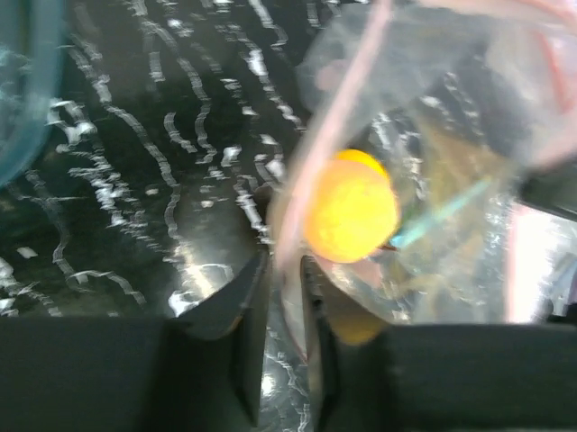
Does the direction the gripper faces take it within 2 inches of the orange at (352, 218)? (Y/N)
Answer: N
What's the camera's distance to the blue container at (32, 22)? Reply in plain English.
Answer: Looking through the camera, the blue container is about 11.0 inches away.
Tell me whether the blue container is left or right of the end effector. Reply in plain English.
Answer: The blue container lies to the gripper's left.
Give the along-axis distance from the fingertip plane to the orange at (352, 218). Reply in plain English.
Answer: The approach depth from the fingertips to the orange at (352, 218) is about 3.1 inches.
